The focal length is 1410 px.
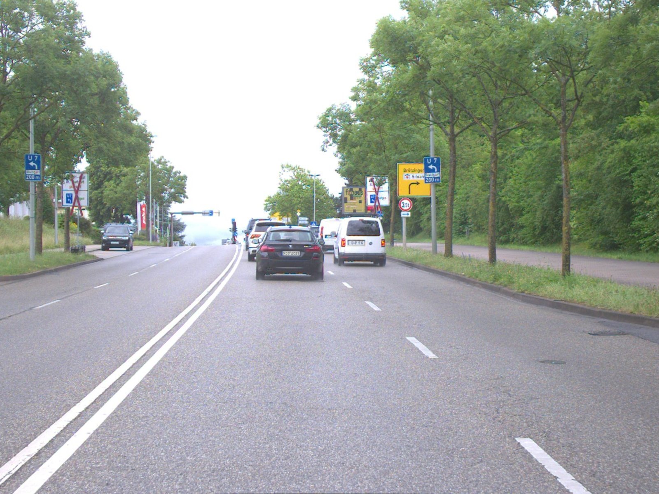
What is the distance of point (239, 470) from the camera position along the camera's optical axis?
8.70 metres

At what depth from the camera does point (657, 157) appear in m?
48.7

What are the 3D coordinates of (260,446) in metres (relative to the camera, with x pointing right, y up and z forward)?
(-0.48, -1.38, 9.86)

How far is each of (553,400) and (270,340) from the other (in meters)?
6.31

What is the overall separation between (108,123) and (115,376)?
4547 cm

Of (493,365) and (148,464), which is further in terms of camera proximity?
(493,365)

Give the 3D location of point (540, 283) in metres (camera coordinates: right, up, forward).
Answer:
(4.52, -0.78, 30.24)

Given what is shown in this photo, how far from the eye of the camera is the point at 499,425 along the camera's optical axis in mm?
10985

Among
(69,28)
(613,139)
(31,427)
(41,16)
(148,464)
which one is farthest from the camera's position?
(613,139)

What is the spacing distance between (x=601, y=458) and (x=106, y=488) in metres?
3.38

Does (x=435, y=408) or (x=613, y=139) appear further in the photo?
(x=613, y=139)

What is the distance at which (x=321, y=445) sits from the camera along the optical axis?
990cm

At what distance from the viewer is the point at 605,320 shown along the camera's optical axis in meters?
23.0

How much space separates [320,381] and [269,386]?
2.37 ft

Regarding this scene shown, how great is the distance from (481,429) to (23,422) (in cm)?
352

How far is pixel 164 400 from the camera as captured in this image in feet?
39.8

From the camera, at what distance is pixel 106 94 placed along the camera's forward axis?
162 ft

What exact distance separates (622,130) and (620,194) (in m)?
4.78

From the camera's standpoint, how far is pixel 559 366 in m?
15.6

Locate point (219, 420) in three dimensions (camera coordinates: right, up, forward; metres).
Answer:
(-0.86, -1.34, 11.01)

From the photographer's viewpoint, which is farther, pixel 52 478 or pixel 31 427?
pixel 31 427

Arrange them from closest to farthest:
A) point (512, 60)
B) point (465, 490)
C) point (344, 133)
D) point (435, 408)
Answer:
point (465, 490) → point (435, 408) → point (512, 60) → point (344, 133)

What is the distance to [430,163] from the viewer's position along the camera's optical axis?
6267cm
